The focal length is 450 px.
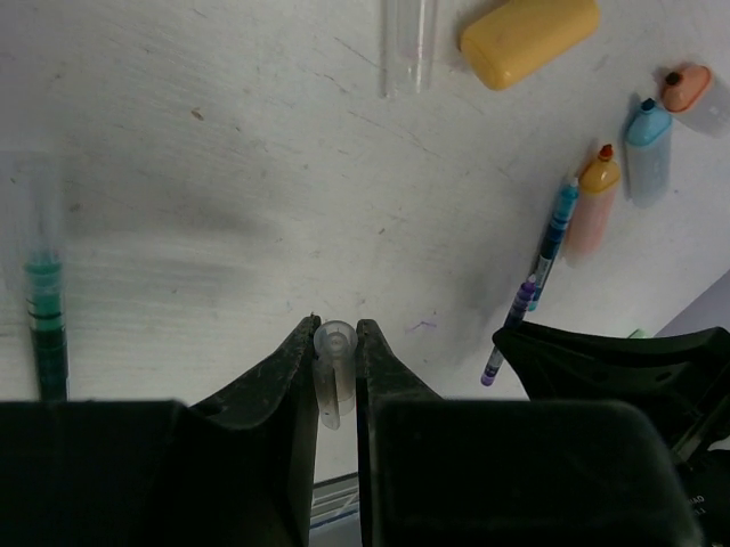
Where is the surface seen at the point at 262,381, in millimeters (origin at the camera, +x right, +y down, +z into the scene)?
(-19, 21, 91)

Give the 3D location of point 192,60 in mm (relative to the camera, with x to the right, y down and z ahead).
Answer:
(-42, -56, 114)

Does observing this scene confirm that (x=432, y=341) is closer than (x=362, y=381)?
No

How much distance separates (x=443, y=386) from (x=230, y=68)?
1.015ft

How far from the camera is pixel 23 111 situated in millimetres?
103

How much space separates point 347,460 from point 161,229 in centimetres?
30.0

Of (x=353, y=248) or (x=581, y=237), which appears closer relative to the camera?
(x=353, y=248)

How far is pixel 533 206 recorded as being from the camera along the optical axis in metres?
0.246

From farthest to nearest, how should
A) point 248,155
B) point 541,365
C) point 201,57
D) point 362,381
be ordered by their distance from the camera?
point 541,365 > point 248,155 > point 201,57 > point 362,381

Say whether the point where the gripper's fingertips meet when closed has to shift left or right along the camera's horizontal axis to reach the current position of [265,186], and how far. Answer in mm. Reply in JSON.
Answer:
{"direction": "left", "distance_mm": 25}

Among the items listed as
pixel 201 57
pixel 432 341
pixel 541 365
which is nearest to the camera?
pixel 201 57

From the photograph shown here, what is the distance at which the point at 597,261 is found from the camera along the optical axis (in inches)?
13.72

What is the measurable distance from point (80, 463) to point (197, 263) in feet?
0.441

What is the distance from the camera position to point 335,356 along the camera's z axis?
0.407 feet

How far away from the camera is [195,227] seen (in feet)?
0.487

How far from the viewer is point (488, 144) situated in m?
0.192

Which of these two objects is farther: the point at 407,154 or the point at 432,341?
the point at 432,341

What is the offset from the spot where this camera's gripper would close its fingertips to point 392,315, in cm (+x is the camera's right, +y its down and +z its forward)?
(2.6, 0.4, 10.1)

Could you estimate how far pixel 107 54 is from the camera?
10.4 centimetres

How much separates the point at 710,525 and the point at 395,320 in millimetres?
173

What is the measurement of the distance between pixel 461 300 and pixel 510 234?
51mm

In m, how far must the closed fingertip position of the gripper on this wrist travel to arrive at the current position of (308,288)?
0.054

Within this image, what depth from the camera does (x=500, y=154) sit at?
20.0 cm

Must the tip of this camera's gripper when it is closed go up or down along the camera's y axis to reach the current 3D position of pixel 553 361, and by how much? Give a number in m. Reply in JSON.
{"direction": "down", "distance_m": 0.032}

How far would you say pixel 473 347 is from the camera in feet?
1.131

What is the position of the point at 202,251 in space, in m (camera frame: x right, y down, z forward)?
(-0.054, -0.009, 0.157)

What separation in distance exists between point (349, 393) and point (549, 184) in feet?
0.559
